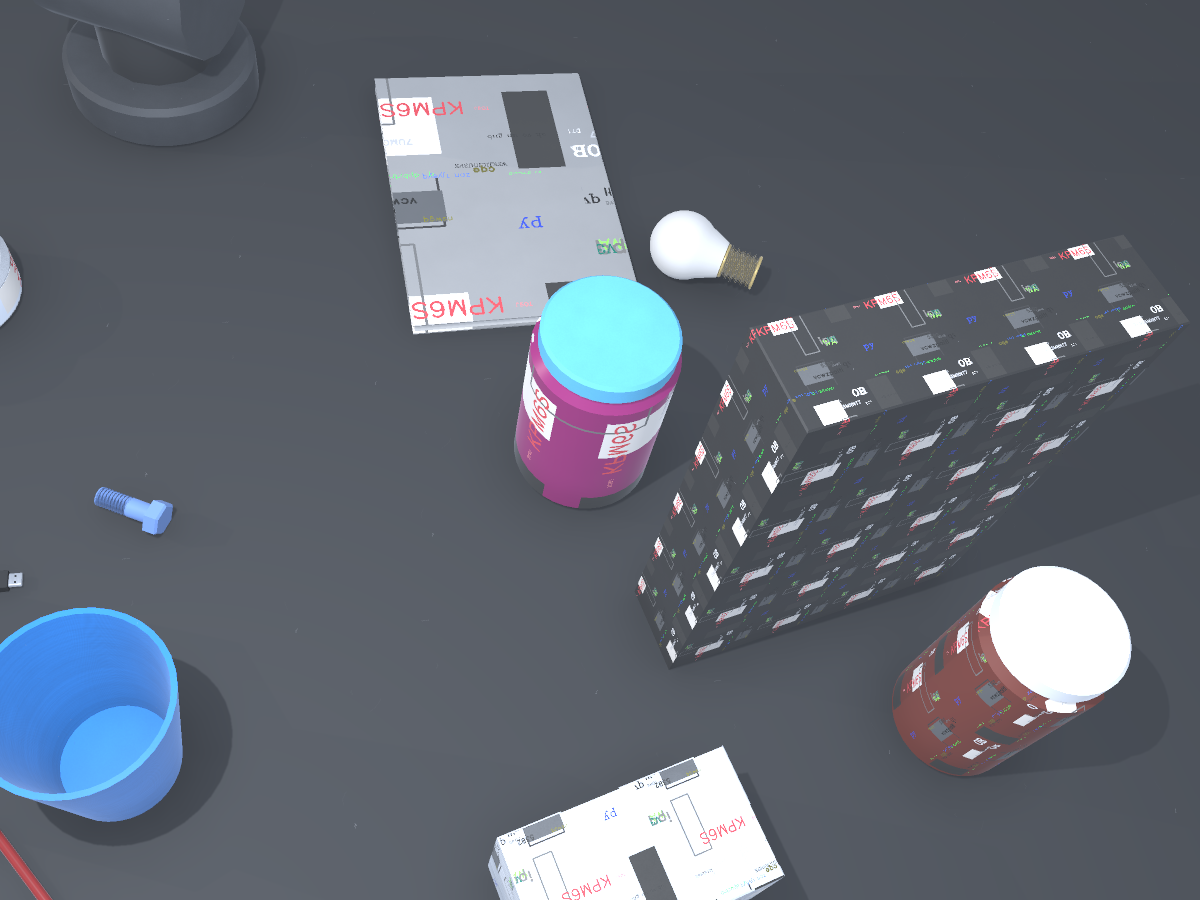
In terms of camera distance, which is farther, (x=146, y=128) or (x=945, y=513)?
(x=146, y=128)

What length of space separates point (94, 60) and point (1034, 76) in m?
0.779

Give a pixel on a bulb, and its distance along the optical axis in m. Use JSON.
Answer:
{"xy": [698, 250], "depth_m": 0.798}

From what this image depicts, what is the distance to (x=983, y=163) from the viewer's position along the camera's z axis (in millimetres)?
948

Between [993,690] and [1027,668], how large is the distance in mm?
30

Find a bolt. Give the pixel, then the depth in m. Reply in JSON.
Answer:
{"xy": [136, 509], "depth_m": 0.664}

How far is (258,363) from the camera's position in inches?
29.31

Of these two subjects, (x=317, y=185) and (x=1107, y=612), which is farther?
(x=317, y=185)

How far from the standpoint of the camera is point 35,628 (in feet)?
1.756

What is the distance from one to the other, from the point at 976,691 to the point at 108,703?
1.510 feet

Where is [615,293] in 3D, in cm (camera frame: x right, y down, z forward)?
(0.9, -8.9, 64.3)

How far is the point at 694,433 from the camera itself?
767 millimetres

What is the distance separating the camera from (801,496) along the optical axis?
0.506m

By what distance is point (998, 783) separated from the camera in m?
0.673

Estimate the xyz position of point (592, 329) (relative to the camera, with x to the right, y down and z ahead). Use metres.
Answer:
(-0.004, -0.067, 0.628)

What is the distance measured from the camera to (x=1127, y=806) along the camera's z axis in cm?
67.8

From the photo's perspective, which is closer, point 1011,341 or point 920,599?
point 1011,341

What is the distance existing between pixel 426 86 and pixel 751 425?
51.7 cm

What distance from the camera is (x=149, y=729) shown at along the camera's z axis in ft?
2.011
